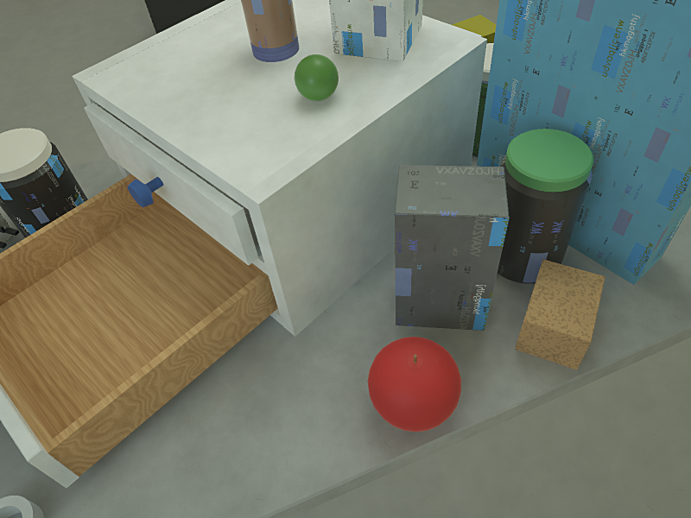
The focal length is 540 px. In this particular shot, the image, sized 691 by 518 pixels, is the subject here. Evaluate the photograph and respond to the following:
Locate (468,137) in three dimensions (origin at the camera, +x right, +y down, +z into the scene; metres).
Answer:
(0.142, -0.140, 0.627)

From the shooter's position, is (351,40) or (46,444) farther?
(351,40)

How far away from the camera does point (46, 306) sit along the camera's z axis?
58.6cm

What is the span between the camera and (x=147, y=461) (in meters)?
0.489

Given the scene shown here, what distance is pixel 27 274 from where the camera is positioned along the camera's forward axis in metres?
0.597

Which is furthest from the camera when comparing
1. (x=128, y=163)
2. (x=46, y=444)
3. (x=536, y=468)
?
(x=536, y=468)

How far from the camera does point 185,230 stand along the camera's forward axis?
2.112ft

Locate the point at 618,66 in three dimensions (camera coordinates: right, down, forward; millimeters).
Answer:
(227, -160, 452)

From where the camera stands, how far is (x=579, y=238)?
59.3cm

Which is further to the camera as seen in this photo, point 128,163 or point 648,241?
point 128,163

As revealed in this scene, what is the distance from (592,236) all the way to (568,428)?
728 mm

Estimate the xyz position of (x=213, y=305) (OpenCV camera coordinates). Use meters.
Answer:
(-0.138, 0.048, 0.570)

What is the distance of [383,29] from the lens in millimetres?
513

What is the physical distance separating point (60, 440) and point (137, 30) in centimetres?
247.2

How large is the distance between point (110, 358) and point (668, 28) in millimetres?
560

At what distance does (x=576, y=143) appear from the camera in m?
0.498

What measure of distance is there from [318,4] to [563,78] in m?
0.291

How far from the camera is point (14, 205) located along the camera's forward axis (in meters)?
0.606

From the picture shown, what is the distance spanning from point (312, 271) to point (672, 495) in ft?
3.167

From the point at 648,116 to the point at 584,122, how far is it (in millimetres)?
60

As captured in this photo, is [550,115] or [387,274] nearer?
[550,115]

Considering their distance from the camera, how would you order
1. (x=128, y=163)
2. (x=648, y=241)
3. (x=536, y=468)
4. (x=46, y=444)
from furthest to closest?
(x=536, y=468), (x=128, y=163), (x=648, y=241), (x=46, y=444)

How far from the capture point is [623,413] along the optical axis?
1.169 metres
